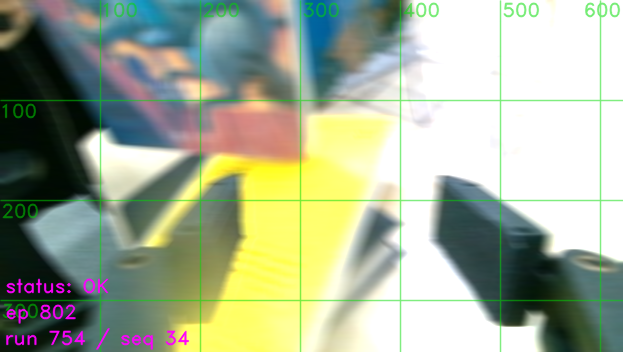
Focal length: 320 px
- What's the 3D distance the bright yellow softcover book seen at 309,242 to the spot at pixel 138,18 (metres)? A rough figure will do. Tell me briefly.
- Close to 0.17 m.
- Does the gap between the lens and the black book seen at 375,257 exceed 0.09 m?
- Yes.
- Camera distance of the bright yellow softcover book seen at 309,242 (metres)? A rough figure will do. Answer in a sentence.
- The camera is 0.18 m from the bright yellow softcover book seen at 309,242.
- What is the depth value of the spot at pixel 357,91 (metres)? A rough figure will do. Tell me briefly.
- Around 0.36 m.
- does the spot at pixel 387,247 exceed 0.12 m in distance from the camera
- Yes.
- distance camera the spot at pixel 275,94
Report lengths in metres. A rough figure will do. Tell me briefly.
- About 0.19 m from the camera.
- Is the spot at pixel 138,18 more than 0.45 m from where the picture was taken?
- No.
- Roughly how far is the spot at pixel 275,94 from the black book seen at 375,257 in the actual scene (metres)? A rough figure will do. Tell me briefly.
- 0.12 m or so.
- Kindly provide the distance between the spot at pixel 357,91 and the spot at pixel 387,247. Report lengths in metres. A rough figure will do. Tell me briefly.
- Around 0.21 m, point to point.
